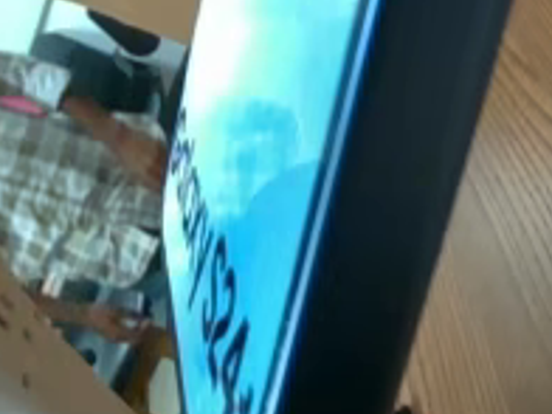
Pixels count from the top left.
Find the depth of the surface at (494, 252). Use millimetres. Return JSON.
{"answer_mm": 564}
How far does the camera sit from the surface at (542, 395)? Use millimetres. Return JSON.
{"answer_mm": 481}
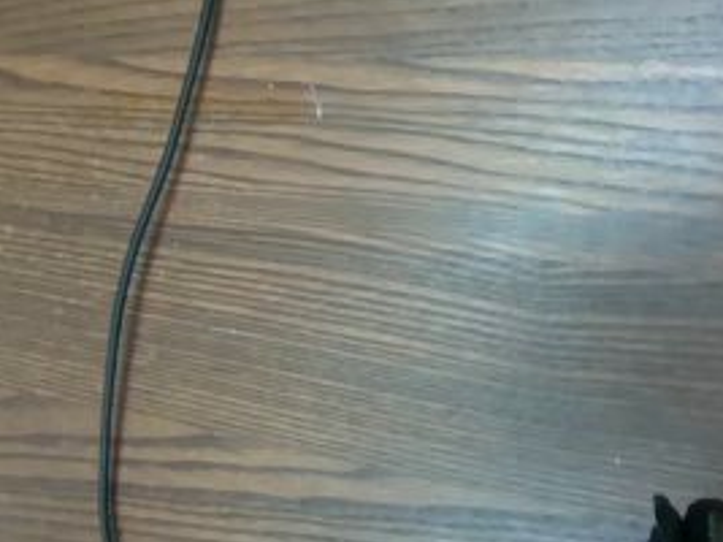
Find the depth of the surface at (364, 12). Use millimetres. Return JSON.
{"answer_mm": 345}
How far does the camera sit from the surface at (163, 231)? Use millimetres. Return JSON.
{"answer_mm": 384}
